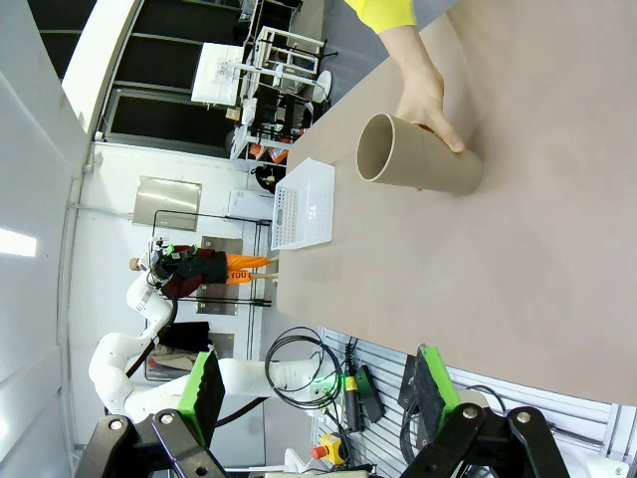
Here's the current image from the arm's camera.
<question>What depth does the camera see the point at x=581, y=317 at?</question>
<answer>31 cm</answer>
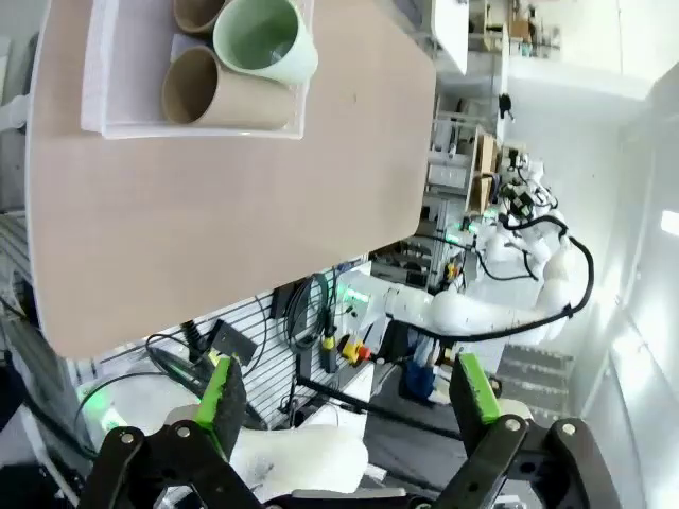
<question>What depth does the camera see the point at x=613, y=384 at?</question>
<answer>324 cm</answer>
